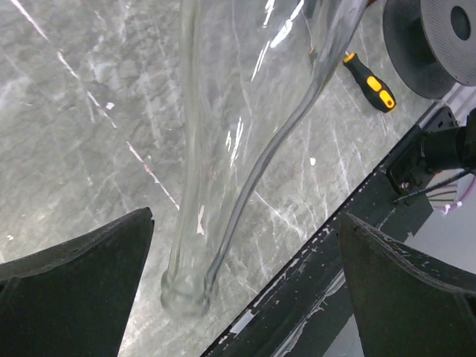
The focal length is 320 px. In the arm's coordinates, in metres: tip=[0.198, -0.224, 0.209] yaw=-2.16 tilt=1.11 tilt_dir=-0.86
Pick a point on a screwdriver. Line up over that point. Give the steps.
Screwdriver: pixel (377, 92)
Going straight down, the gripper lands at: (158, 223)
Error right in the picture ≈ 0.282 m
Error up in the picture ≈ 0.188 m
Picture right, in the arm's axes = (cos(yaw), sin(yaw)) = (cos(-2.16), sin(-2.16)) = (-0.556, -0.831)
Picture up, in the arm's axes = (-sin(yaw), cos(yaw)) = (0.831, -0.556)
Move = error right × picture right + error up × picture up = 0.282 × (-0.556, -0.831) + 0.188 × (0.831, -0.556) = (-0.001, -0.339) m
Target = tip + move = (0.198, -0.224) + (-0.001, -0.339) = (0.197, -0.563) m
Length of the move = √((-0.001)² + (-0.339)²) = 0.339 m
Lined up already (within 0.02 m)? 0.339 ≥ 0.02, so no
